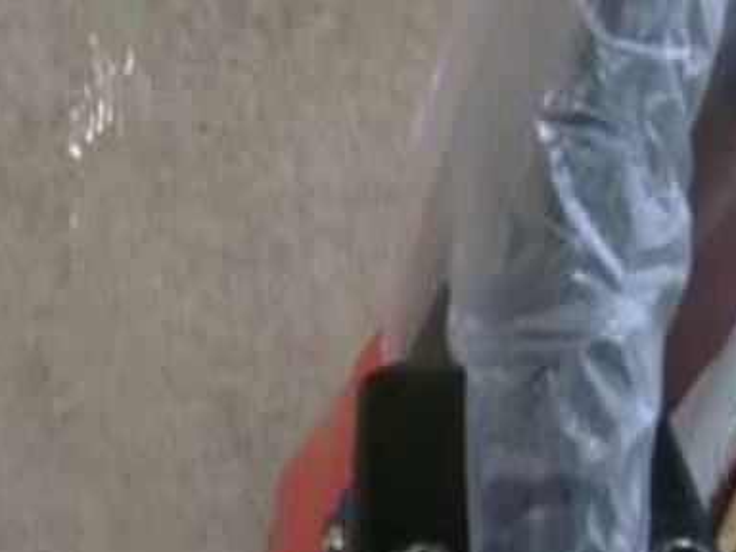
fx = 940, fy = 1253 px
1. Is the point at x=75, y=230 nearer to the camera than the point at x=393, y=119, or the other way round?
Looks like the point at x=75, y=230.
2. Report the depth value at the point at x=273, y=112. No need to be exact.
Maybe 51 centimetres.
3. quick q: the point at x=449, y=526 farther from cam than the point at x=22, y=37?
No.
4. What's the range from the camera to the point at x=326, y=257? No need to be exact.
The camera is 49 centimetres from the point at x=326, y=257.
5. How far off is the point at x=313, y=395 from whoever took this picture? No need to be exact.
I'd say 46 centimetres.
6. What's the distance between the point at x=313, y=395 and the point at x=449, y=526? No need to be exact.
Approximately 36 centimetres.
